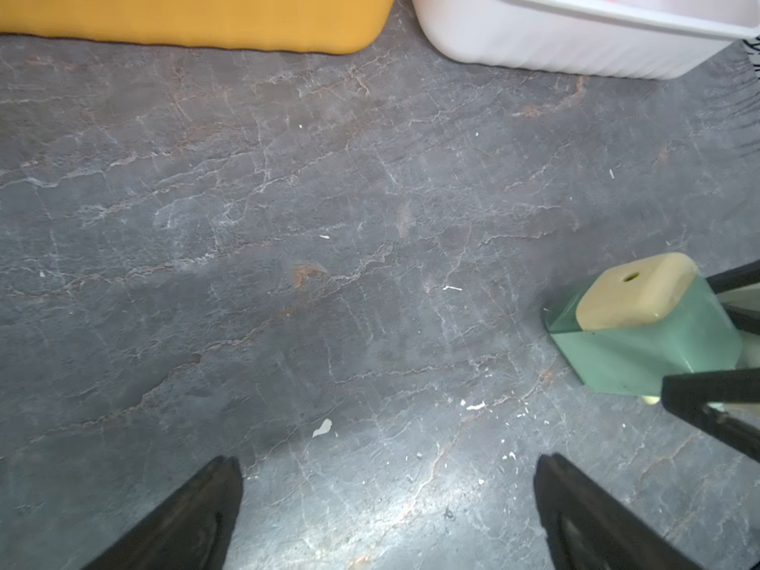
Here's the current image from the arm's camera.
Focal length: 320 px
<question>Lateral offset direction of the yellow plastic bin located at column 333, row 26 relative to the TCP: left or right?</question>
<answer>left</answer>
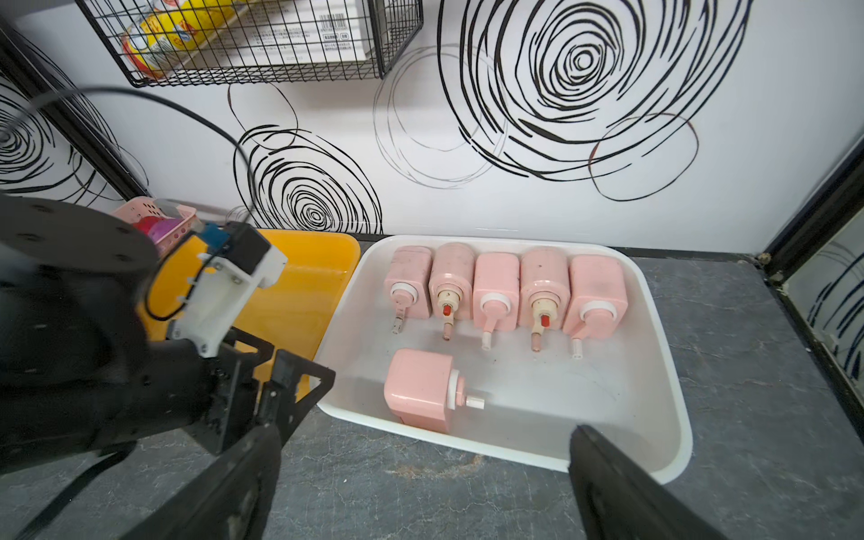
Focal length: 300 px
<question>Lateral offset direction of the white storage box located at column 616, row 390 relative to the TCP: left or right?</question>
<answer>right</answer>
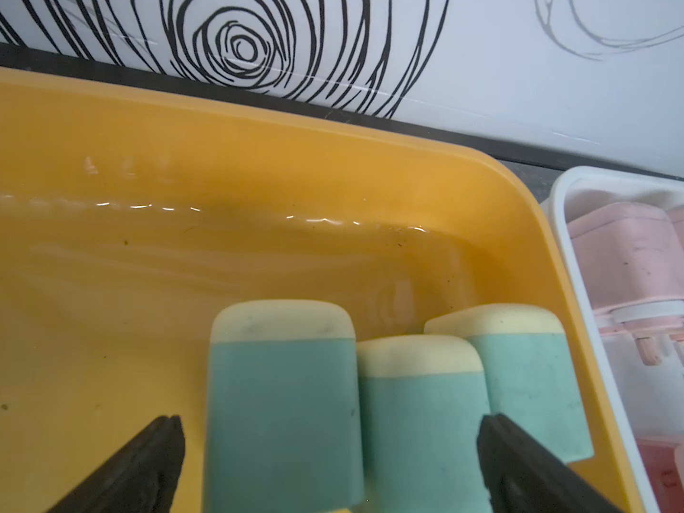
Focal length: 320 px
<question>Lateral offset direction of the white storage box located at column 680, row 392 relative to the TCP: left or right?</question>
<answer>right</answer>
